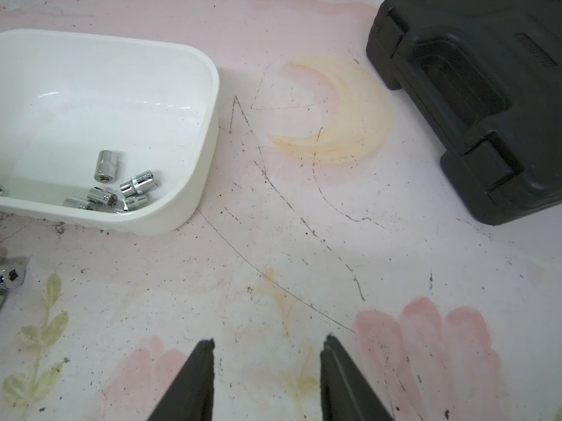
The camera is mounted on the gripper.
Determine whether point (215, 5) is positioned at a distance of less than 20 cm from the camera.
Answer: nope
